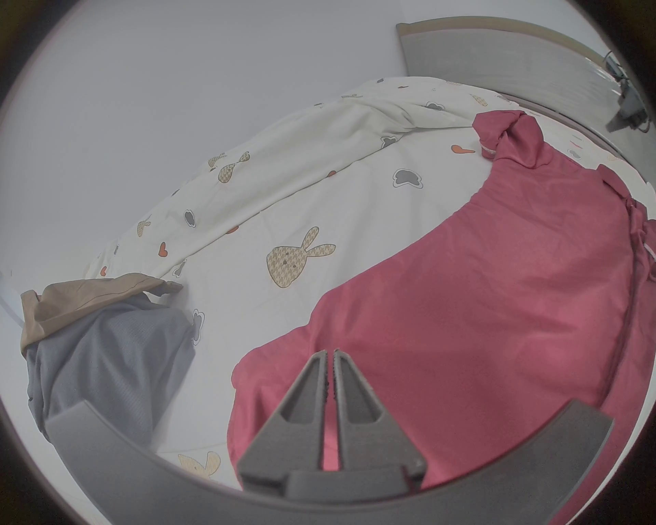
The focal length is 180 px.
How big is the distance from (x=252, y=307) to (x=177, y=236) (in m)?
0.357

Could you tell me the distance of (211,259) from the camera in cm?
26.8

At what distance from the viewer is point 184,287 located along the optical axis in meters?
0.249

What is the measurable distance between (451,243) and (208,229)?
15.64 inches

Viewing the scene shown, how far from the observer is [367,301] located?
0.129 metres

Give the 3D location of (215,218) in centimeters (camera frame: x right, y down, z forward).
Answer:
(-22.3, -9.0, 31.3)

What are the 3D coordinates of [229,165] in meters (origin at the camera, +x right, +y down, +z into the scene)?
(-0.200, -0.200, 0.306)

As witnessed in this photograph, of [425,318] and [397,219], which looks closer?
[425,318]

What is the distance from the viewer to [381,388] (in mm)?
86

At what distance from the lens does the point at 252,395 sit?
0.345 ft

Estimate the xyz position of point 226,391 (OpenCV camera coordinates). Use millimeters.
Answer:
(-95, 120, 129)

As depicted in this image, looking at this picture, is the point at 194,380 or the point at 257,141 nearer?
the point at 194,380

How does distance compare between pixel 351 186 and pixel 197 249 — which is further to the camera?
pixel 197 249

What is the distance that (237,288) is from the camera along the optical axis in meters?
0.202

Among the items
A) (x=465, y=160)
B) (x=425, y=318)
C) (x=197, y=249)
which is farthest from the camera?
(x=197, y=249)

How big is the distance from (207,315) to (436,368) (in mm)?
241

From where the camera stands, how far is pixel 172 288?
0.234 meters

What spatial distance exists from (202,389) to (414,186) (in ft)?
1.087

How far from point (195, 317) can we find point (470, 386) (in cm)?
28.7

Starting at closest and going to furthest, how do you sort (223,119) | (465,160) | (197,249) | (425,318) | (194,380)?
(425,318) → (194,380) → (465,160) → (197,249) → (223,119)

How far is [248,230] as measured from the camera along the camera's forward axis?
0.275m

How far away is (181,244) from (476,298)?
508mm

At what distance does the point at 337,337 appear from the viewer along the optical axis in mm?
115
